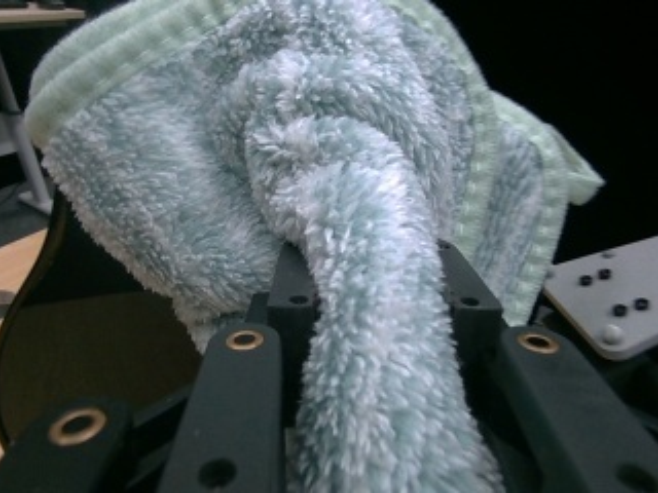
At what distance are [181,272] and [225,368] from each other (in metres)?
0.045

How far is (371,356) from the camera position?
0.070 metres

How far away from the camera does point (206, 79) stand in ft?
0.331

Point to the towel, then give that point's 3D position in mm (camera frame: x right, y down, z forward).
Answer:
[369,309], at (7, 10, 75)

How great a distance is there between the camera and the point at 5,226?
1.600 meters

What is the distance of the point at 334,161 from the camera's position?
0.302ft

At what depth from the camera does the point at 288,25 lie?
0.098m

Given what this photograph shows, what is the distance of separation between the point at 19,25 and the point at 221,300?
1.532m

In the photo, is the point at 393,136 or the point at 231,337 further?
the point at 393,136

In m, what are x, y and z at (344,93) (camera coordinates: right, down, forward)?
(0.003, -0.032, 0.094)

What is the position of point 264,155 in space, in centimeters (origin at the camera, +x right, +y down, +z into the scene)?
(-1.4, -2.0, 9.6)

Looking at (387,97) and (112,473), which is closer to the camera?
(112,473)

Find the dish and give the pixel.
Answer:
(79, 339)

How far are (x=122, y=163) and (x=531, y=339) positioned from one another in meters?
0.091

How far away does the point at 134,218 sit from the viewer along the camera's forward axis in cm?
10.0

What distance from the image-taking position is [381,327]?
0.238 ft

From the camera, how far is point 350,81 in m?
0.094

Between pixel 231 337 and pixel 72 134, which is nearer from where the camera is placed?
pixel 231 337
